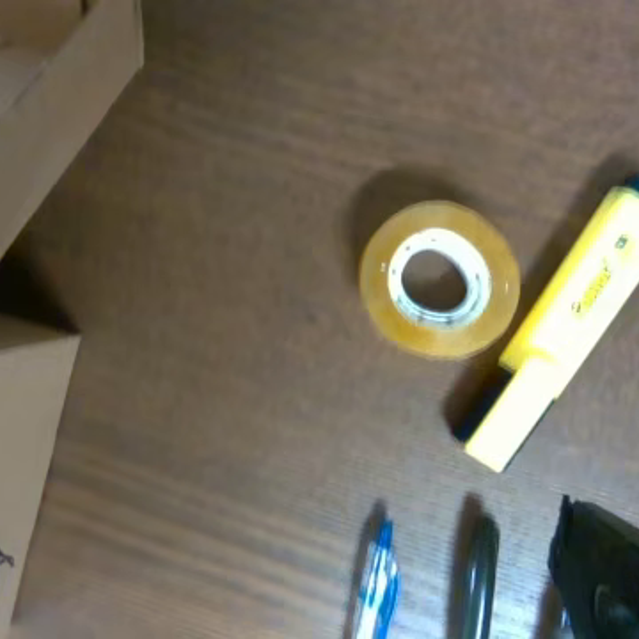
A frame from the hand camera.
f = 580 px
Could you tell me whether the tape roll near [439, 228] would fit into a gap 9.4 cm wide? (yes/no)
Yes.
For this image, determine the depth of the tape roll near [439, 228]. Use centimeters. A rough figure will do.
I'd estimate 21 cm.
